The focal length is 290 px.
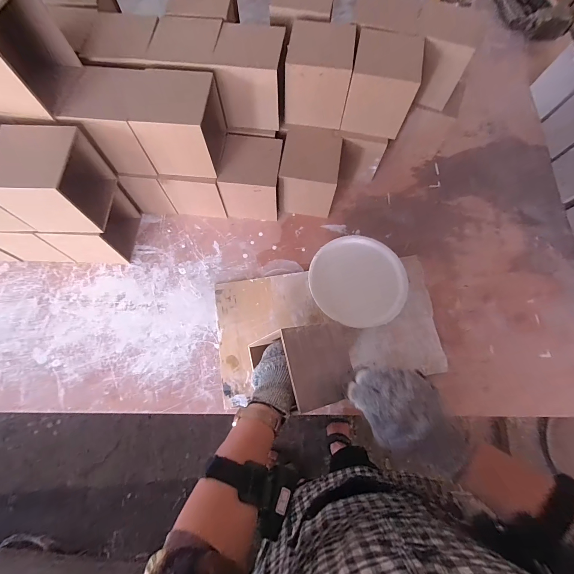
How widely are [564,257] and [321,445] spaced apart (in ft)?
3.096

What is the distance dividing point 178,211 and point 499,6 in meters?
1.140

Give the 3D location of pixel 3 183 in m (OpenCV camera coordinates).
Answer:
(-0.395, -0.144, 0.399)

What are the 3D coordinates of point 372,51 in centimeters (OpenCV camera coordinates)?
(14.5, -40.0, 48.6)

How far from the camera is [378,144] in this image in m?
0.566

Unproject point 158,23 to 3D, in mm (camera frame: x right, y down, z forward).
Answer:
(-226, -463, 502)

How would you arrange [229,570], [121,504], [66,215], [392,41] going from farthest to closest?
[121,504] → [392,41] → [66,215] → [229,570]

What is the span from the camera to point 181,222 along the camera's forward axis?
61.2cm

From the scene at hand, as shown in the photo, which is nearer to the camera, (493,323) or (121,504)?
(493,323)

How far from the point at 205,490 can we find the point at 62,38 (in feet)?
2.035

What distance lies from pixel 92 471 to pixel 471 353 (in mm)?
1340

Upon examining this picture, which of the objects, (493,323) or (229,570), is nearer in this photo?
(229,570)

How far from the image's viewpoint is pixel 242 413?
36.0 centimetres

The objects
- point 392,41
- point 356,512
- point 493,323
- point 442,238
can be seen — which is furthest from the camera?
point 442,238

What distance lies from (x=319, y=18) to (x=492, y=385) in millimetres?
716

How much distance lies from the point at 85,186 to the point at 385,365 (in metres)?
0.568

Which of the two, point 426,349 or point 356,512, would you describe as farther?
point 426,349

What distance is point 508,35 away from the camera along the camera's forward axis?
80.7 centimetres

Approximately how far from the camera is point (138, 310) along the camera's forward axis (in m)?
0.545

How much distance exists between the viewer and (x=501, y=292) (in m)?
0.562

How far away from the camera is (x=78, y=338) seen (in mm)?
524

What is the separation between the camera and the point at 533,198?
2.110 feet

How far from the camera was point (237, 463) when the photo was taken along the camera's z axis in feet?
0.991
